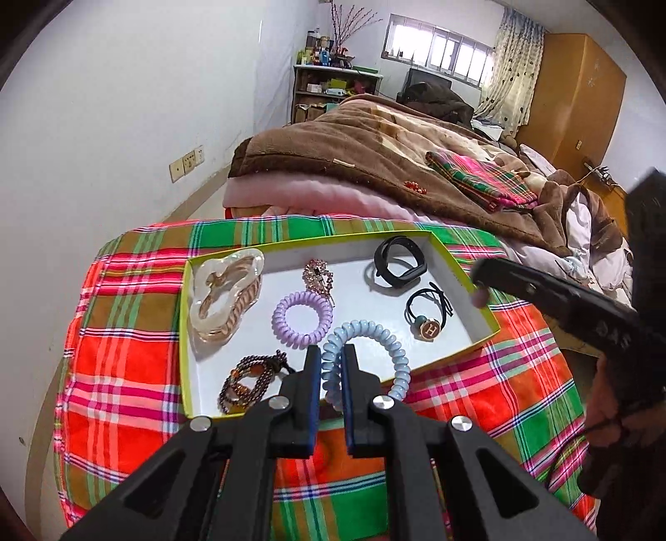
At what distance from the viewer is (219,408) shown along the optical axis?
166mm

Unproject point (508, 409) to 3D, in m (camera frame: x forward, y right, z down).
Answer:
(0.185, 0.178, 0.122)

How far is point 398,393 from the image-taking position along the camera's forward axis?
120mm

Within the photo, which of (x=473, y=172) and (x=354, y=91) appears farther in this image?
(x=354, y=91)

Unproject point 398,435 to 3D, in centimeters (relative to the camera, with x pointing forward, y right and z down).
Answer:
(6.3, 2.0, 4.3)

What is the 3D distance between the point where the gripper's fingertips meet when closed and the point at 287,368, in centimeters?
7.1

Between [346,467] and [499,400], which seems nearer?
[346,467]

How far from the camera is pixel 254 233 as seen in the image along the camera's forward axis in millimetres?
293

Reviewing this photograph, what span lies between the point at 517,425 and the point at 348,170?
1.489 feet

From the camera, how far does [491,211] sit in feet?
1.767

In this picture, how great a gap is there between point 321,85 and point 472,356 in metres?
2.413

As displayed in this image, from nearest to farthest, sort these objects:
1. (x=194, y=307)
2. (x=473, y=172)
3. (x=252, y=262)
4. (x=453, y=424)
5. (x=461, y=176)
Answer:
(x=453, y=424) < (x=194, y=307) < (x=252, y=262) < (x=461, y=176) < (x=473, y=172)

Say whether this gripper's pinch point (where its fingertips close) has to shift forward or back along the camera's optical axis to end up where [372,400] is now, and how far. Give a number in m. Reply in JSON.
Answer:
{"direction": "back", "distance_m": 0.051}

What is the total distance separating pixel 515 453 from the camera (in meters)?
0.155

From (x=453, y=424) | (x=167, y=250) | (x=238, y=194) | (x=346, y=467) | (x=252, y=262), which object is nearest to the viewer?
(x=453, y=424)

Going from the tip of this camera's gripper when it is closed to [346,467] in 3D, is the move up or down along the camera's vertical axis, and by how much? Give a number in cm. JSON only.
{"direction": "down", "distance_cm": 9.7}

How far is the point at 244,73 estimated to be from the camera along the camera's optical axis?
104.4 cm

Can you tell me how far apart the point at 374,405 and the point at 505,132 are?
2759 mm

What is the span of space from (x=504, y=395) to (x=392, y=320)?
0.476ft

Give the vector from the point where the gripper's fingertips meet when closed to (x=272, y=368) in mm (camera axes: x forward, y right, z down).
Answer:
(54, -42, 28)

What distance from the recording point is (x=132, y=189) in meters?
0.694

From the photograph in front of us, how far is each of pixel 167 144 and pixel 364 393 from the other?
1.163 meters

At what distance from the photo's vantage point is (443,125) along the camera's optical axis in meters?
1.305

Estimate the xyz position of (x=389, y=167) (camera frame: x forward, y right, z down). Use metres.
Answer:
(0.520, 0.136, -0.267)

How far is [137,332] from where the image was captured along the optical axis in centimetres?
19.0

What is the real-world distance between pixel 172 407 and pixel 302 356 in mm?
118

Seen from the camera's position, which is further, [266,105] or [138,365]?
[266,105]
